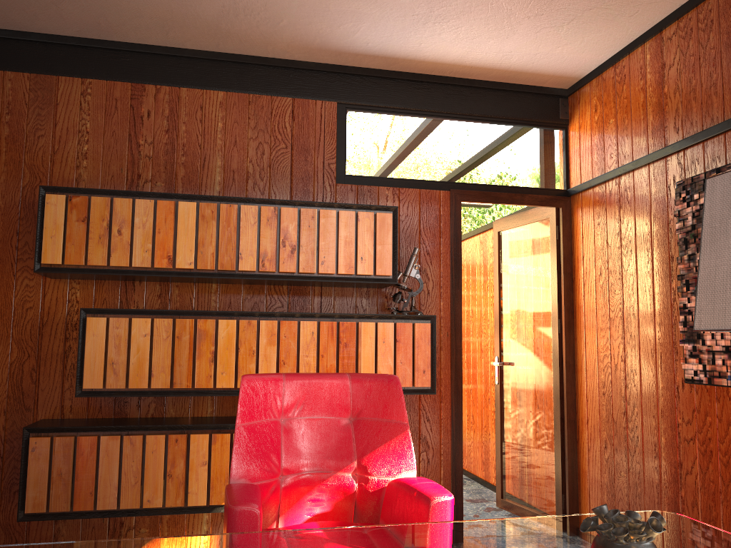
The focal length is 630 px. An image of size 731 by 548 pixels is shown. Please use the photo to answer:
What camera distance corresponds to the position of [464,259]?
5348 mm

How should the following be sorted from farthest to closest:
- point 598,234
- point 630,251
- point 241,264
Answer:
1. point 598,234
2. point 630,251
3. point 241,264

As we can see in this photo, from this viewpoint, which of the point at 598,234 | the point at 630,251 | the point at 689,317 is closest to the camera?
the point at 689,317

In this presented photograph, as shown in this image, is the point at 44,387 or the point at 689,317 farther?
the point at 44,387

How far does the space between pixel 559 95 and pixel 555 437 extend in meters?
2.01

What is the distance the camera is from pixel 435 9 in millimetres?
2885

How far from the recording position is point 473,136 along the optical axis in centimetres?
365

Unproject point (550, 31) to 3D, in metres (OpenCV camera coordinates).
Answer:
(0.90, -1.18, 3.07)

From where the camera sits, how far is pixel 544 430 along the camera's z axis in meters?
3.77

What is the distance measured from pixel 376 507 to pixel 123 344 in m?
1.38

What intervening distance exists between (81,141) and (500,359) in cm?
283

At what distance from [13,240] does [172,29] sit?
128cm

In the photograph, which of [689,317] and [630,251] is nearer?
[689,317]

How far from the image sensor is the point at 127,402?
10.1 ft

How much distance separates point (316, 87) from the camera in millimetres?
3448

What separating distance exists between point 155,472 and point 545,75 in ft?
9.52

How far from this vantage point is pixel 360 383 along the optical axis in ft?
7.35

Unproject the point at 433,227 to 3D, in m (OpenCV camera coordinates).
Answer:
(0.38, -0.26, 3.52)

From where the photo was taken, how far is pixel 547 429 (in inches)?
147

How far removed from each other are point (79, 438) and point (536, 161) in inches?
110

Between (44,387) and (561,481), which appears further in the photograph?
(561,481)

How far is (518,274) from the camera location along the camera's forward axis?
4081 mm

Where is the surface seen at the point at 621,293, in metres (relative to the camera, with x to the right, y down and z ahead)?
(1.30, 0.10, 3.21)
